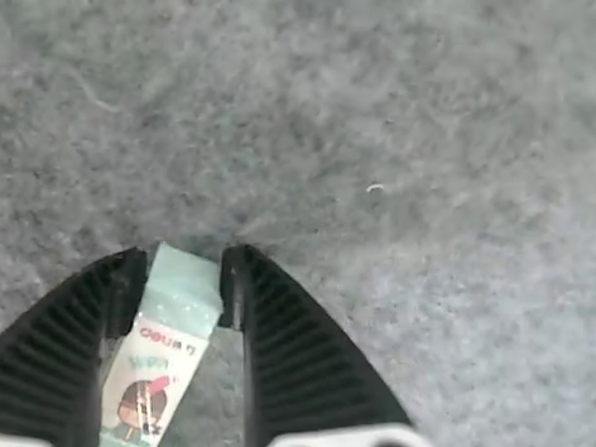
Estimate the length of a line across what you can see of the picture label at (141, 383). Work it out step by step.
True span ≈ 1.7 cm
Opposite edges: (109, 369), (178, 401)
Span in the image = sqrt((178 - 109)^2 + (401 - 369)^2) = 76 px
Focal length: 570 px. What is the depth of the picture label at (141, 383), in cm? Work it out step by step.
Depth = focal length * true span / span in the image = 570 * 1.7 / 76 = 12.8 cm
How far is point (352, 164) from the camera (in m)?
0.118
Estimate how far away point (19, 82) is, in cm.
12.6
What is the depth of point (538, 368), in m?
0.123
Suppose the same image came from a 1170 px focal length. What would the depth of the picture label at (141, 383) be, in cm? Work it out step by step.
Depth = focal length * true span / span in the image = 1170 * 1.7 / 76 = 26.2 cm
